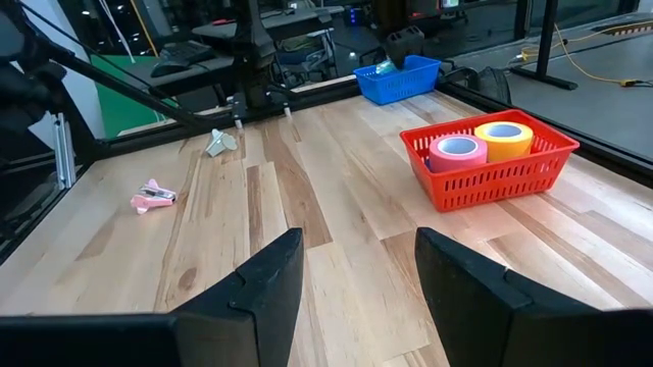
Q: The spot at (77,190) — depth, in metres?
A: 0.574 metres
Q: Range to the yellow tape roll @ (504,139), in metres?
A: 0.354 metres
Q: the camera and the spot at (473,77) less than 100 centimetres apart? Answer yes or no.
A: Yes
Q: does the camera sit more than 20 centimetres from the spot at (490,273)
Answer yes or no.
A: No
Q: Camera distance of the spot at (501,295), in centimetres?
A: 6.3 centimetres
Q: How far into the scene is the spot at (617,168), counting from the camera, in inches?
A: 14.3 inches
